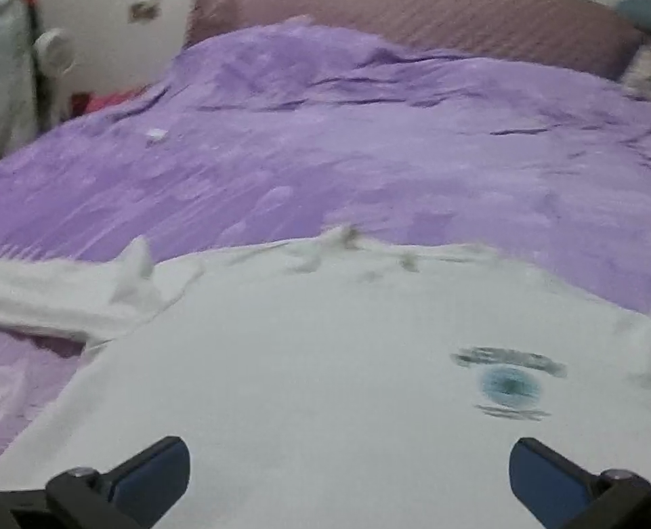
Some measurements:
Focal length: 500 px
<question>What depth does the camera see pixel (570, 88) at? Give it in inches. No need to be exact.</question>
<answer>It's about 30 in away.</answer>
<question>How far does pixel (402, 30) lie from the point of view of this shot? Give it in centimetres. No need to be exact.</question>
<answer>Close to 122 cm.</answer>
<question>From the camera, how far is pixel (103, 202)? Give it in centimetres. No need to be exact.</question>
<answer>I'd estimate 61 cm.</answer>
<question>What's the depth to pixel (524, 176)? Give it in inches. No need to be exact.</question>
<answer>Its depth is about 20 in.</answer>
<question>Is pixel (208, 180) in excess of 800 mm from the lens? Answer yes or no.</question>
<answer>No</answer>
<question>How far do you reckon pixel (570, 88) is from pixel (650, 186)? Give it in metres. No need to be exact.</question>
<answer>It comes to 0.35 m.</answer>
